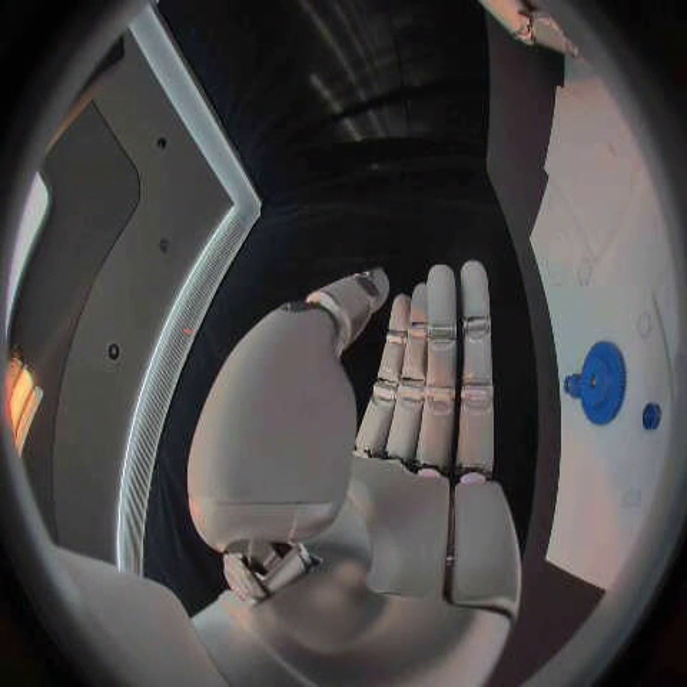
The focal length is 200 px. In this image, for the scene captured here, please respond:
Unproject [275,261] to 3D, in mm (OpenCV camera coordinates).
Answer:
(-417, -399, 1079)

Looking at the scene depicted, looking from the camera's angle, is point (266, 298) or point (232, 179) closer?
point (266, 298)

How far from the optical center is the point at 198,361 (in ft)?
3.381

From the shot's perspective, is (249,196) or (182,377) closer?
(182,377)

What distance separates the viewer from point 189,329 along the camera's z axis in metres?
1.110

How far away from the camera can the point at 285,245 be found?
1.103 m

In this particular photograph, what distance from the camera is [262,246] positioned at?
3.992 ft

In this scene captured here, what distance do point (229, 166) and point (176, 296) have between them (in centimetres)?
108.0

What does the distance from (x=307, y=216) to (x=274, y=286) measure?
1.483 ft

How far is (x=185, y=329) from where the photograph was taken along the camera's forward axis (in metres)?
1.089

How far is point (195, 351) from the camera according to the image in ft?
3.558

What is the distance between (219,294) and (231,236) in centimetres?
44.7

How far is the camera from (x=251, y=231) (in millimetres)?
1420

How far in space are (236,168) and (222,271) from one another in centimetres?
87.6

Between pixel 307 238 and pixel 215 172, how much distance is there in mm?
1200

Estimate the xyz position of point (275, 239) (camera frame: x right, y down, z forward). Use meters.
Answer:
(-0.466, -0.561, 1.179)

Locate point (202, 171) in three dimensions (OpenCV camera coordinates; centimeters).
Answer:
(-121.9, -118.8, 112.9)

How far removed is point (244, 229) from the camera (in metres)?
1.429

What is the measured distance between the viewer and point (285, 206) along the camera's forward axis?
1326 millimetres

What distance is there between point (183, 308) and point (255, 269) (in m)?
0.600
